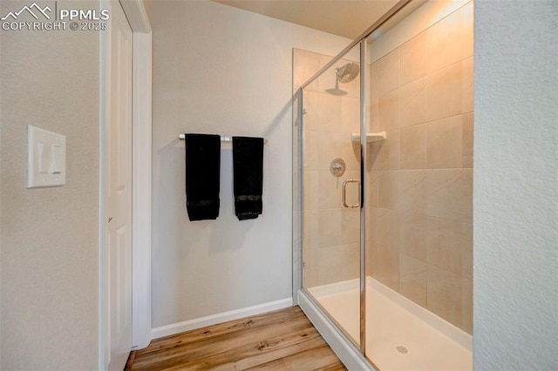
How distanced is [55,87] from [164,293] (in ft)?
4.70

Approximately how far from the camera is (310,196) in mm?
1891

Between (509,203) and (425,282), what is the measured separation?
1587mm

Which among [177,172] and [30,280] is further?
[177,172]

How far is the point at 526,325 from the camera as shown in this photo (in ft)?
1.11

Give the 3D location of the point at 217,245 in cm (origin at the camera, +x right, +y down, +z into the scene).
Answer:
(-47, 46, 163)

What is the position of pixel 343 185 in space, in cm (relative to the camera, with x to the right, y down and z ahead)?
(51, 0, 167)

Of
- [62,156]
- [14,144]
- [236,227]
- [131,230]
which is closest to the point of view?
[14,144]

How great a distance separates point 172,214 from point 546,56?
1.71 meters

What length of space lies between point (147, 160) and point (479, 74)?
5.13 ft

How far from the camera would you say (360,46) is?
1371 millimetres

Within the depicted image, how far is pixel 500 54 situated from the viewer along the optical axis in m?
0.38

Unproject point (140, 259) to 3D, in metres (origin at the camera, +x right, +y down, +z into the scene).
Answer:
(-0.89, 0.47, 1.37)

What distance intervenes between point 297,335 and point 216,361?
0.56m

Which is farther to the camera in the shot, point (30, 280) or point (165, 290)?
point (165, 290)

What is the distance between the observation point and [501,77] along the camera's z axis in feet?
1.22

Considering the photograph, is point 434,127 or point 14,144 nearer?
point 14,144

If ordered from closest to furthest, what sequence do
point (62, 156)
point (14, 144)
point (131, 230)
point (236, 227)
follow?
point (14, 144), point (62, 156), point (131, 230), point (236, 227)

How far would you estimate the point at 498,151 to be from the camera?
382mm

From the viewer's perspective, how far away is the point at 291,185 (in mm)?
1868

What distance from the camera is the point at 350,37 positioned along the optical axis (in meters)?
2.00

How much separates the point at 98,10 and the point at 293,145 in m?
1.38

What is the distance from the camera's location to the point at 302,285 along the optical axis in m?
1.90
